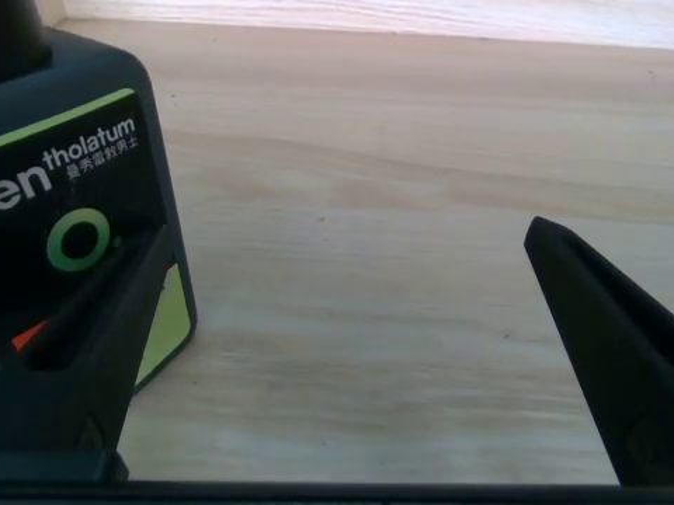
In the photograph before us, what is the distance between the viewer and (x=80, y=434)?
7.3 cm

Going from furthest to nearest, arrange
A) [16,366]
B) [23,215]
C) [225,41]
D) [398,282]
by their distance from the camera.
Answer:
1. [225,41]
2. [398,282]
3. [23,215]
4. [16,366]

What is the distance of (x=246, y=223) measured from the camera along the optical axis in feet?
0.72

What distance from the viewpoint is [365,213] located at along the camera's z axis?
23.0 cm

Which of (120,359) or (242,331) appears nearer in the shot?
(120,359)

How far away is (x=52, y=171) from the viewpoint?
0.10 metres

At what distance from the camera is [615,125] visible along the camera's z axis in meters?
0.32

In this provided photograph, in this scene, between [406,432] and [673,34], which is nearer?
[406,432]

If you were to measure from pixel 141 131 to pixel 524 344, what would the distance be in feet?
0.49

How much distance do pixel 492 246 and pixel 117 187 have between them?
166 millimetres

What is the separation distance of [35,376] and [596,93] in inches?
15.93

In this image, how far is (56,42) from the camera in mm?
103

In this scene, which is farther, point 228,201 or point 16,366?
point 228,201

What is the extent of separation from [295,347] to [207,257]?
0.201 feet

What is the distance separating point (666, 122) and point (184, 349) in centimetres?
35.4

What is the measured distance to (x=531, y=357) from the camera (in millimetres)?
173

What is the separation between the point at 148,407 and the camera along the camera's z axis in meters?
0.15

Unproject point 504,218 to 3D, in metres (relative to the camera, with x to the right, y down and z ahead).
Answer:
(0.085, -0.017, 0.236)

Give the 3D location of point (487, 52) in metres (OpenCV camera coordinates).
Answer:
(0.133, -0.177, 0.410)

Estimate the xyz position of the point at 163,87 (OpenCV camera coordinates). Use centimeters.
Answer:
(-12.5, -11.8, 32.3)

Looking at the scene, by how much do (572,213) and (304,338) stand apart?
160 millimetres

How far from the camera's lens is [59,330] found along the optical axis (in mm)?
82

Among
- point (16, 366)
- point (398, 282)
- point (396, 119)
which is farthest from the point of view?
point (396, 119)
